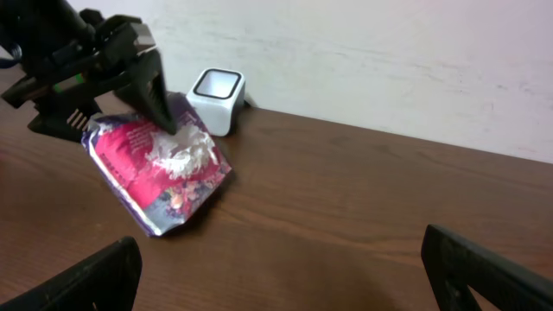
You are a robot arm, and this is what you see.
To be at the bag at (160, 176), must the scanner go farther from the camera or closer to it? closer
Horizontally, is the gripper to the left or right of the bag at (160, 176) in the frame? right
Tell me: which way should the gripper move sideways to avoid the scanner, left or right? right
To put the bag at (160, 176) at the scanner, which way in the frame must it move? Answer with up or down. up
